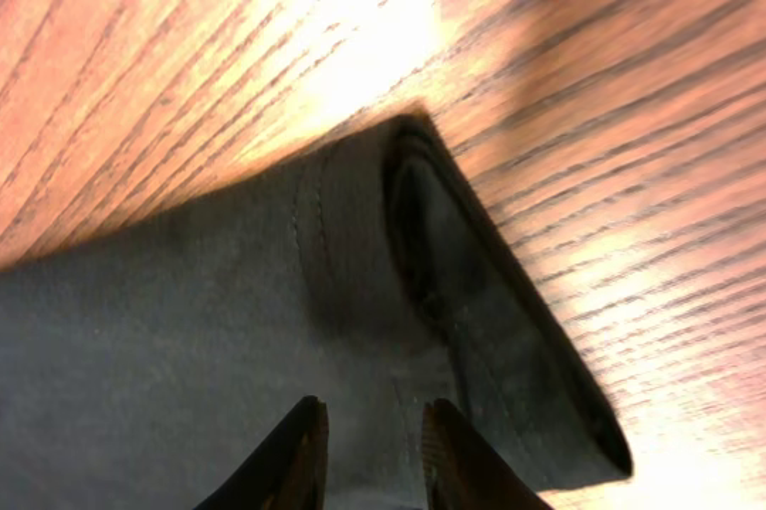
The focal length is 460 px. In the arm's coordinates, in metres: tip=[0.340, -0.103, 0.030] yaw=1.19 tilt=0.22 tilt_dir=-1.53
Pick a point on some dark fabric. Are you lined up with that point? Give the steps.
Dark fabric: pixel (325, 284)
Going straight down, the gripper lands at: (398, 323)
Gap right in the picture ≈ -0.020 m
Gap up in the picture ≈ 0.010 m
Picture right, in the arm's axes = (cos(yaw), sin(yaw)) = (cos(1.19), sin(1.19)) = (0.372, 0.928)
Picture up, in the arm's axes = (-sin(yaw), cos(yaw)) = (-0.928, 0.372)
Move = gap right × picture right + gap up × picture up = -0.020 × (0.372, 0.928) + 0.010 × (-0.928, 0.372) = (-0.017, -0.015) m
Target = tip + move = (0.340, -0.103) + (-0.017, -0.015) = (0.323, -0.118) m
Length of the move = √((-0.017)² + (-0.015)²) = 0.023 m
Lined up (within 0.02 m)? 0.023 ≥ 0.02, so no
